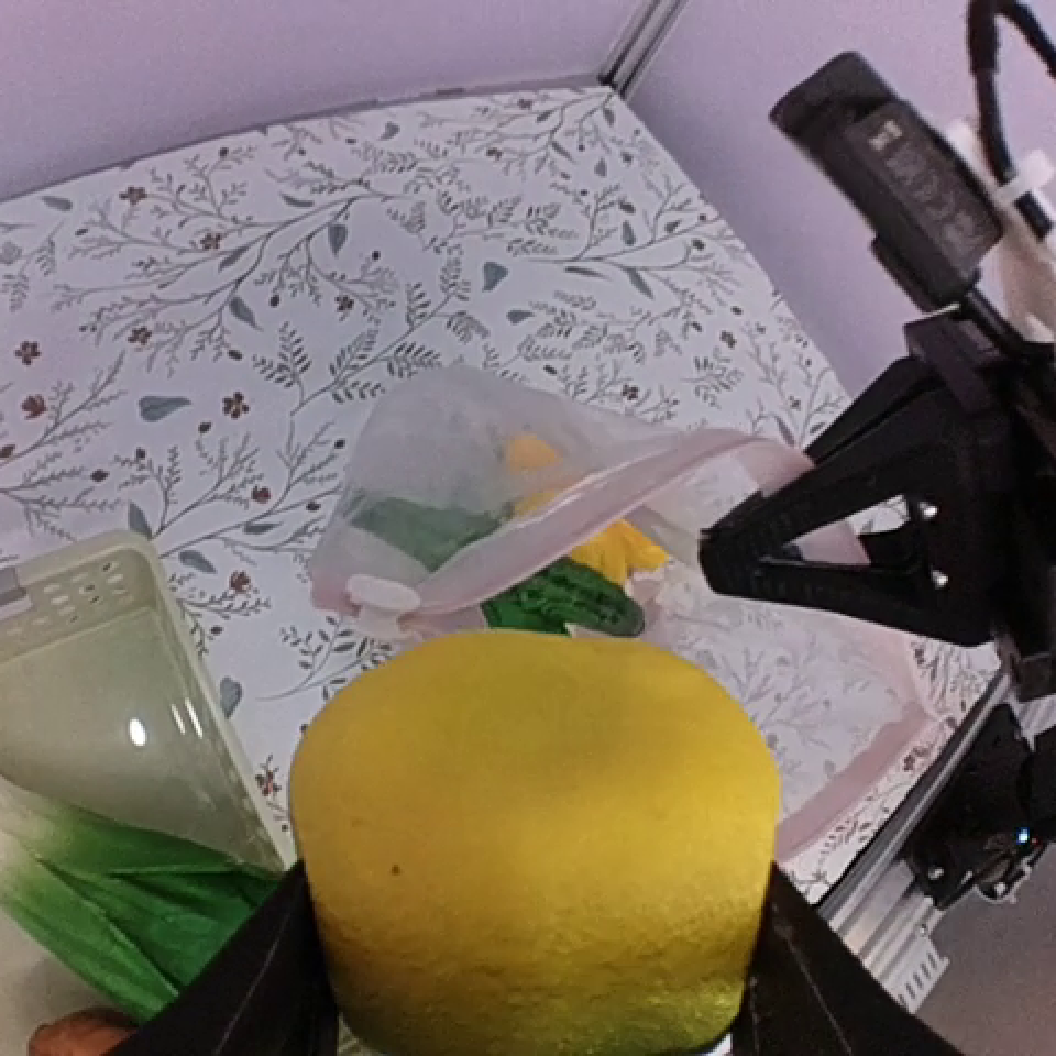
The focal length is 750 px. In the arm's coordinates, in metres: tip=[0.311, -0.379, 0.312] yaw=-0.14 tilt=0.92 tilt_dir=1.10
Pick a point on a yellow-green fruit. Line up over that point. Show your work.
Yellow-green fruit: at (533, 815)
Spot straight below the gripper: (533, 897)
Error right in the picture ~ -0.011 m
Error up in the picture ~ 0.011 m
Picture right, in the arm's axes = (cos(yaw), sin(yaw)) = (cos(-0.14), sin(-0.14)) = (0.990, -0.140)
Picture up, in the arm's axes = (-sin(yaw), cos(yaw)) = (0.140, 0.990)
Move = error right * picture right + error up * picture up = -0.011 * (0.990, -0.140) + 0.011 * (0.140, 0.990) = (-0.009, 0.012) m
New position = tip + move = (0.311, -0.379) + (-0.009, 0.012) = (0.302, -0.367) m
Distance to move = sqrt((-0.009)**2 + 0.012**2) = 0.015 m
Already lined up (within 0.02 m)? 0.015 < 0.02, so yes
